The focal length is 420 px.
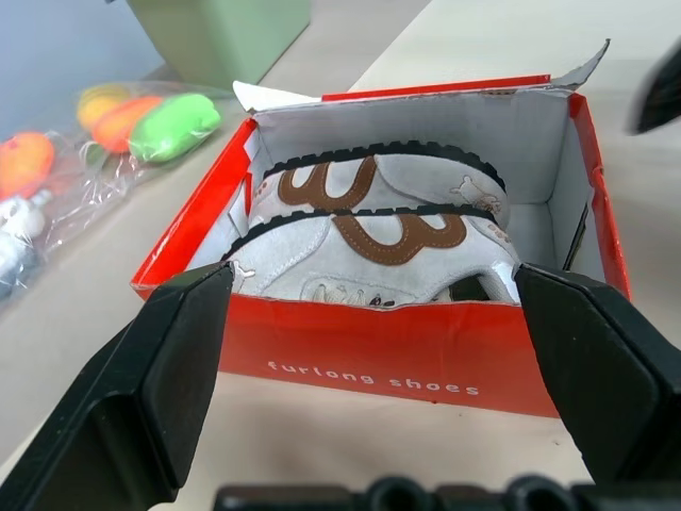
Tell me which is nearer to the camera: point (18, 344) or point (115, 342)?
point (115, 342)

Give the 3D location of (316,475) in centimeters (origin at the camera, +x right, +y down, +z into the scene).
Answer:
(-1.1, 9.9, 18.9)

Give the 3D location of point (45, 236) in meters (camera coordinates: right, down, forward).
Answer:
(-0.249, -0.017, 0.351)

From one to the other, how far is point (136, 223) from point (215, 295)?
315mm

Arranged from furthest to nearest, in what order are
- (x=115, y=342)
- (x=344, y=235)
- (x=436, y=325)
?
(x=344, y=235) > (x=436, y=325) > (x=115, y=342)

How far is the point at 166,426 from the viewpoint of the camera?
6.4 cm

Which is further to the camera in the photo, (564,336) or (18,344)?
(18,344)

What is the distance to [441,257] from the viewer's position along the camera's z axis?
177mm

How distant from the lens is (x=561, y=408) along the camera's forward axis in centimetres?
8.3

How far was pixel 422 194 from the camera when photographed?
214 mm

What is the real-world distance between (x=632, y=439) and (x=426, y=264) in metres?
0.12

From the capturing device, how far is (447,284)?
0.17 metres

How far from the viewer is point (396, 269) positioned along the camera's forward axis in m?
0.18

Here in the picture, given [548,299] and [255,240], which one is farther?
[255,240]

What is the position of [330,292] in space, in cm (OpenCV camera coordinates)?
(-0.4, 1.5, 18.1)

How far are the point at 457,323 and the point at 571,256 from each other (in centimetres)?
8.4

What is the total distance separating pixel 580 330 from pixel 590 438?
1.9 centimetres

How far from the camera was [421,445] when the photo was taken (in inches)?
7.35

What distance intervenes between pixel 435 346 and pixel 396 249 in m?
0.05

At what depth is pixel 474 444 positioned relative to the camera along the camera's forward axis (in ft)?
0.60

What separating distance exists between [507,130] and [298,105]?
0.395ft

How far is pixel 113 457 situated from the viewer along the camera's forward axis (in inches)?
2.31

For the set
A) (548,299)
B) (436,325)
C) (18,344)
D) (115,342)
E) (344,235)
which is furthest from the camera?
(18,344)
